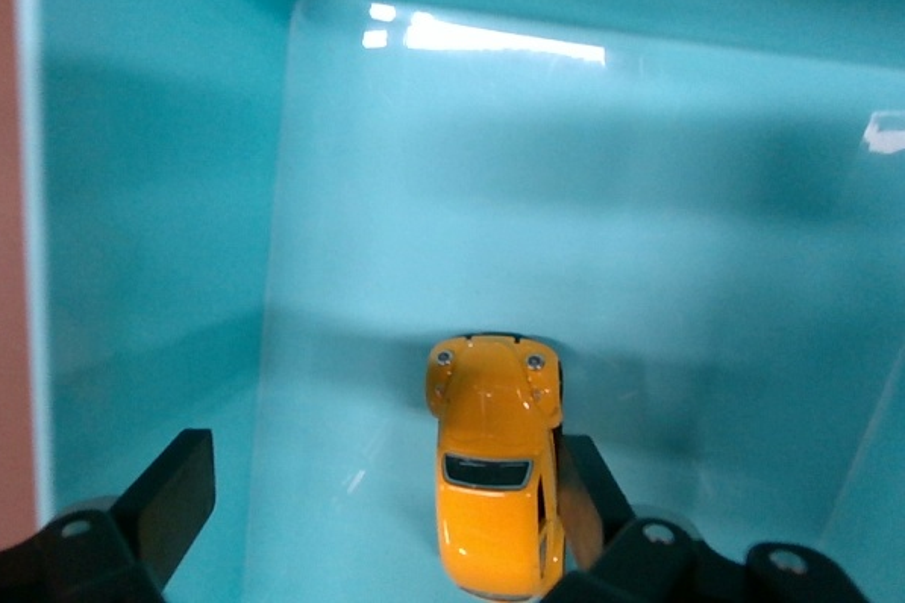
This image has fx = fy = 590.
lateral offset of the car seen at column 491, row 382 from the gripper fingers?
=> Right by 3.3 cm
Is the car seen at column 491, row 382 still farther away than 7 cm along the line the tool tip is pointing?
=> No
